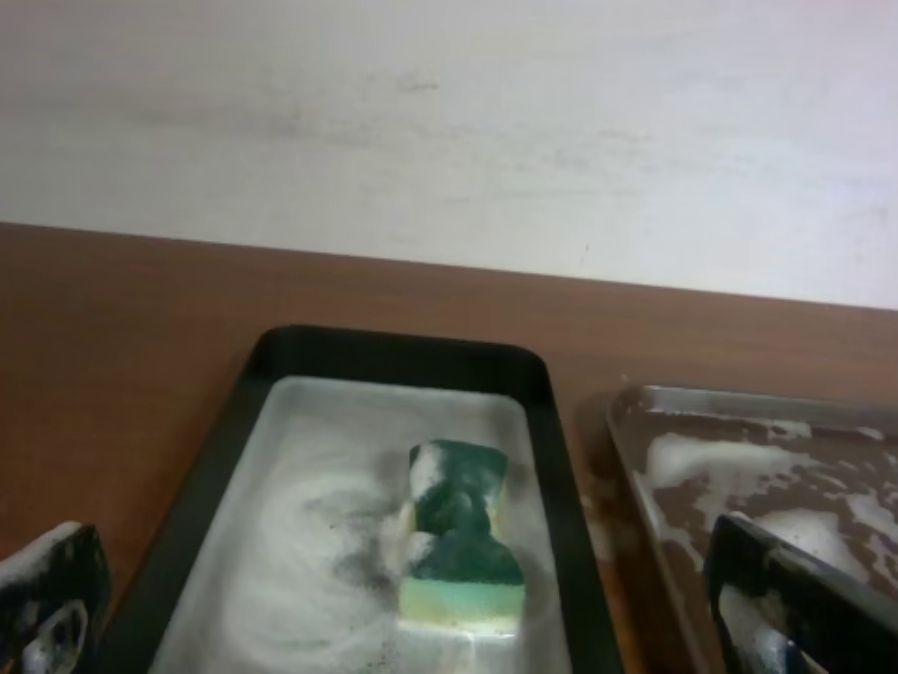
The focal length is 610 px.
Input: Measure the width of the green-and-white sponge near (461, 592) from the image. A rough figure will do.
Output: 52mm wide.
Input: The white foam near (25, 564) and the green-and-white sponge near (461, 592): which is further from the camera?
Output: The green-and-white sponge, it's more distant.
